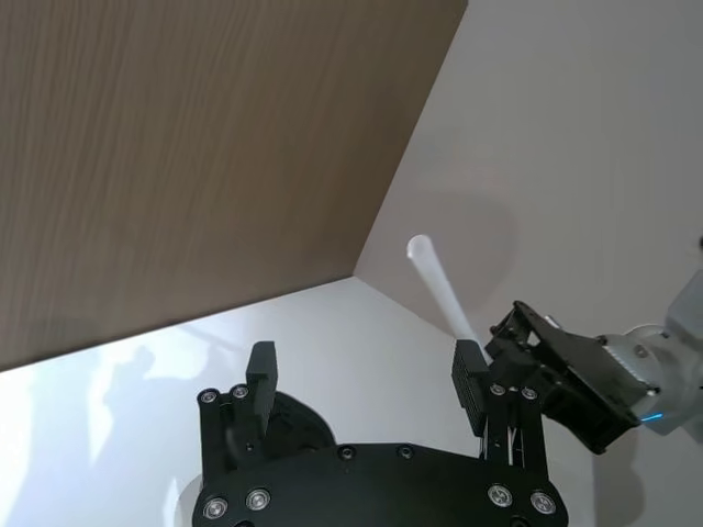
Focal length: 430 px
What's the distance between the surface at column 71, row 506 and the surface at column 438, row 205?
66.8 cm
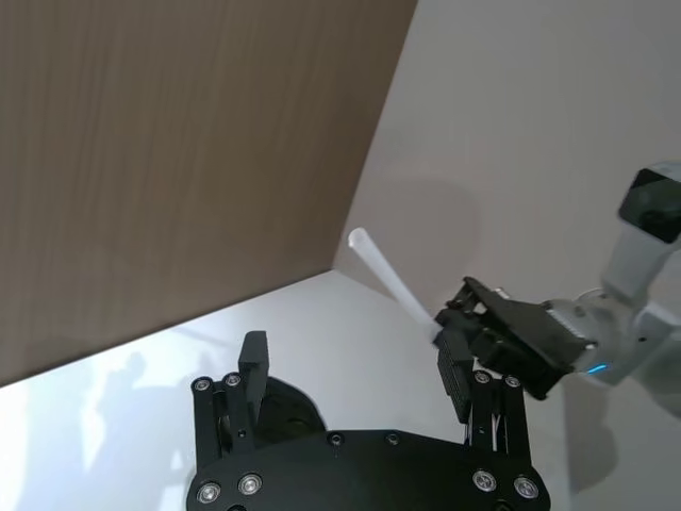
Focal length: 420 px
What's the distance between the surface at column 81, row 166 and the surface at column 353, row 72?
39.7 cm
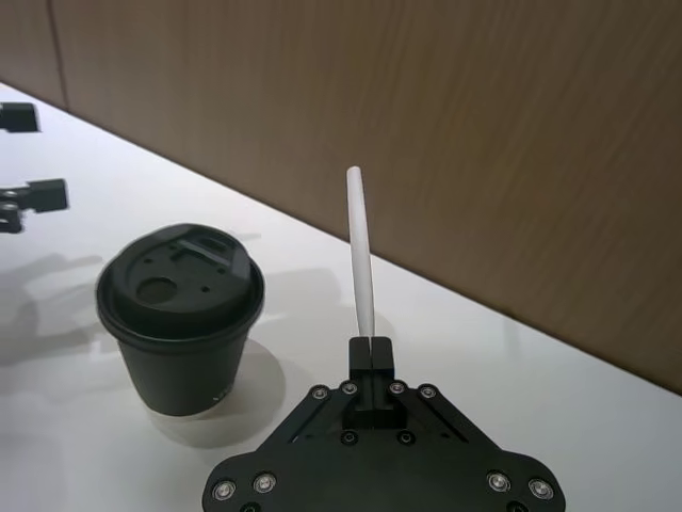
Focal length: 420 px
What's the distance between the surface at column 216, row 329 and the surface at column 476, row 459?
14.2 cm
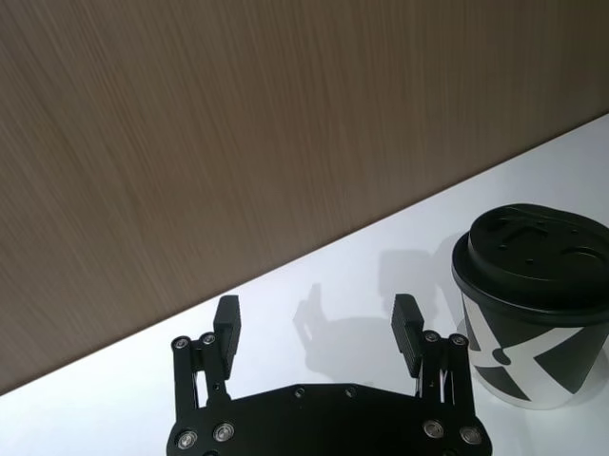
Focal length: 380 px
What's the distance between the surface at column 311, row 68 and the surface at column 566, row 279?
27.6 cm
